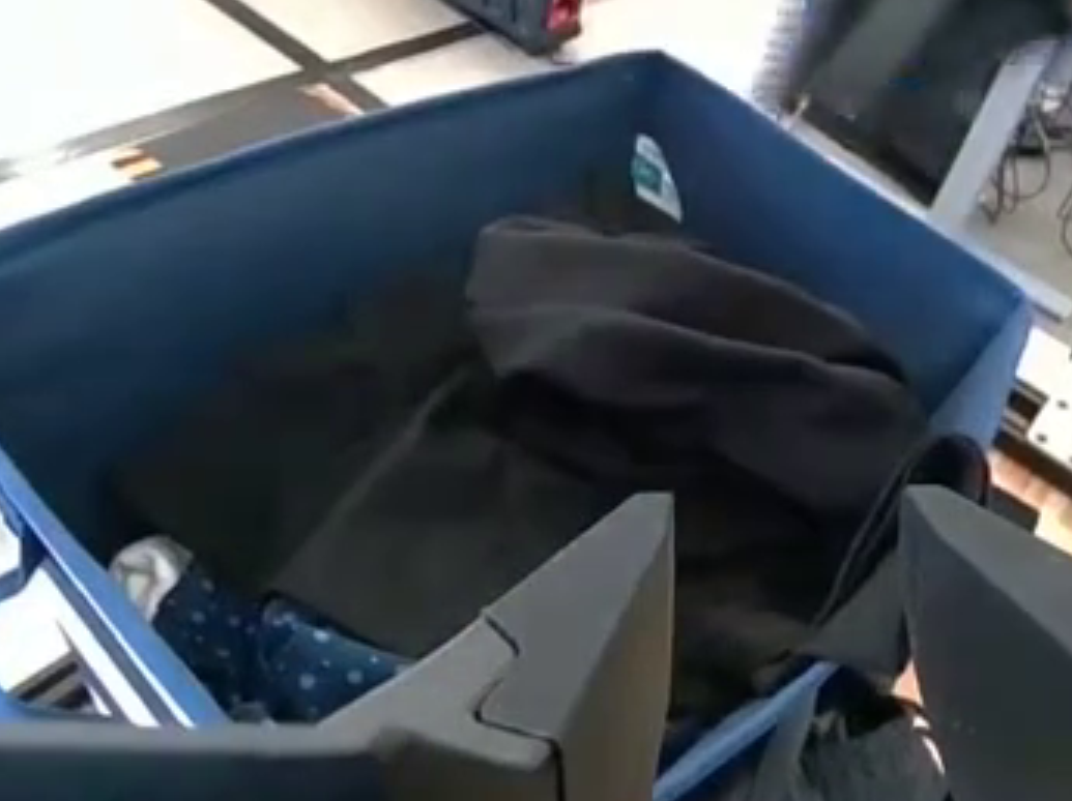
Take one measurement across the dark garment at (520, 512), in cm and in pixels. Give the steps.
Actual size ≈ 22.1 cm
Endpoints: (378, 644), (770, 281)
Size in the image = √((770 − 378)² + (644 − 281)²) = 534 px
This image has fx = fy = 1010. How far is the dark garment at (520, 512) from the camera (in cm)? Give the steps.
Distance = focal length × actual size / size in the image = 1010 × 22.1 / 534 = 41.8 cm
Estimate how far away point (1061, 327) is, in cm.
241.5
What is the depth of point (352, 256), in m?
0.468
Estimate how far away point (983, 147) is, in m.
2.350
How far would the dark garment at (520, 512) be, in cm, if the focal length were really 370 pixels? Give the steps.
Distance = focal length × actual size / size in the image = 370 × 22.1 / 534 = 15.3 cm
